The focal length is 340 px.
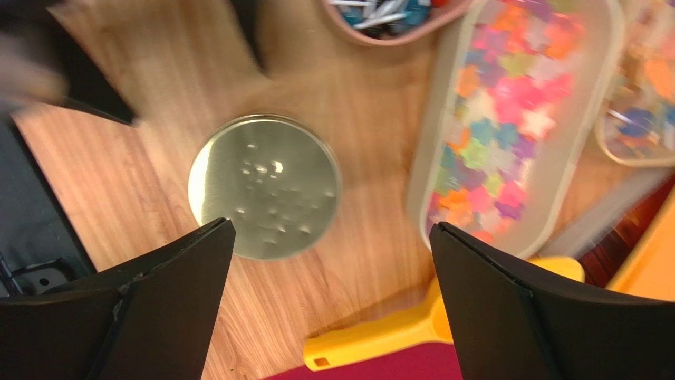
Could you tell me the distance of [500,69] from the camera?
0.763 ft

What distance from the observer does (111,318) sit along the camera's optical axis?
0.227ft

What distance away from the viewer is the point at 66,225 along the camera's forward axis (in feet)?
0.797

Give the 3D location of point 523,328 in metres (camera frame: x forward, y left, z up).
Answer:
(0.077, -0.043, -0.032)

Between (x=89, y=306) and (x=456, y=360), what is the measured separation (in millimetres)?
355

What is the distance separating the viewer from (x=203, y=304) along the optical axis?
0.384ft

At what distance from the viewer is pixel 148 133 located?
0.756ft

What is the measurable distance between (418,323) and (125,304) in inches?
9.39

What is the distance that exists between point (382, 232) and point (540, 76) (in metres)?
0.160

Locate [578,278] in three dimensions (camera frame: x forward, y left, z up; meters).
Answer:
(0.254, -0.185, -0.067)

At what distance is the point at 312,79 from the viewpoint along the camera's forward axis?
0.767 feet

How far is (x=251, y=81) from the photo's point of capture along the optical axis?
9.01 inches

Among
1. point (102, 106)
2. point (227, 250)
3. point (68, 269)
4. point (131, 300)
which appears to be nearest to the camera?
point (131, 300)

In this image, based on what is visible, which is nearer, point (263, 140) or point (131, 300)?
point (131, 300)

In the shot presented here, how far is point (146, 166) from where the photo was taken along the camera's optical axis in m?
0.238

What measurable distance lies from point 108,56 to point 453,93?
21.7 cm

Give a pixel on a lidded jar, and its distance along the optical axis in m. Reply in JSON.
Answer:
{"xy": [266, 186], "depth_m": 0.209}

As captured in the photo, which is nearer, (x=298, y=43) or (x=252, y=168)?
(x=252, y=168)
